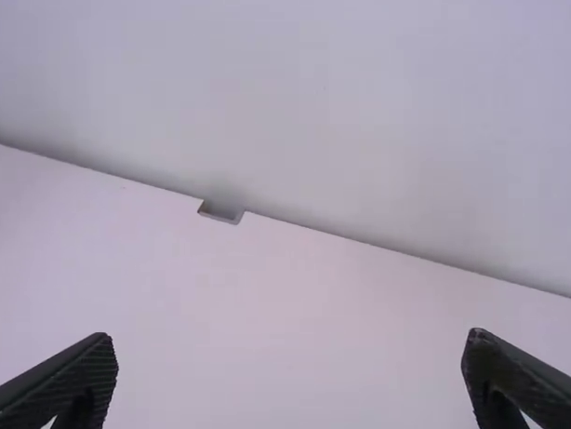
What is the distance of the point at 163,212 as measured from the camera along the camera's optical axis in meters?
0.531

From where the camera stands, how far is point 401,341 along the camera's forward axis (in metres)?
0.425

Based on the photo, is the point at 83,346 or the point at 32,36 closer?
the point at 83,346

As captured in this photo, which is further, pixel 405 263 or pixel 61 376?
pixel 405 263

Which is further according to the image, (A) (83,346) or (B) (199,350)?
(B) (199,350)

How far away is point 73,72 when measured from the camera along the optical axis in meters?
0.496

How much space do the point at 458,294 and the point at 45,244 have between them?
0.548 metres

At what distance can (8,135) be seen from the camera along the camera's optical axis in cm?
62.1

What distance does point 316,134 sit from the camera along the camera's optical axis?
45.7 cm

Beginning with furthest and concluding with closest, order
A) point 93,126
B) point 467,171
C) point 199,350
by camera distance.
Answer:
1. point 93,126
2. point 467,171
3. point 199,350

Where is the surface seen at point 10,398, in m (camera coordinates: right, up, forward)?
(-0.047, -0.032, 0.062)

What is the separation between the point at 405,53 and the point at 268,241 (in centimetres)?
28.6

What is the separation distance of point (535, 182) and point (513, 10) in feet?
0.633

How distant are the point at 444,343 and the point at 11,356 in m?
0.475

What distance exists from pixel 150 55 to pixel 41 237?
278 mm

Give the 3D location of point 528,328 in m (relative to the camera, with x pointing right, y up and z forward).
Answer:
(0.306, -0.143, 0.454)

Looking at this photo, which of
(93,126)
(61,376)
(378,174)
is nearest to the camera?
(61,376)

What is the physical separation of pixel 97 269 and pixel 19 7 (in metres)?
0.340

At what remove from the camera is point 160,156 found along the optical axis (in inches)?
21.92

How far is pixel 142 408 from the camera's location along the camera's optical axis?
13.78 inches

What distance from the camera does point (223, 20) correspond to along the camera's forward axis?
39.5 cm

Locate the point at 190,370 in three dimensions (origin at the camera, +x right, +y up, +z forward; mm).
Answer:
(-100, -164, 379)

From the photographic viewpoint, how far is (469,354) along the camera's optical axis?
92 mm
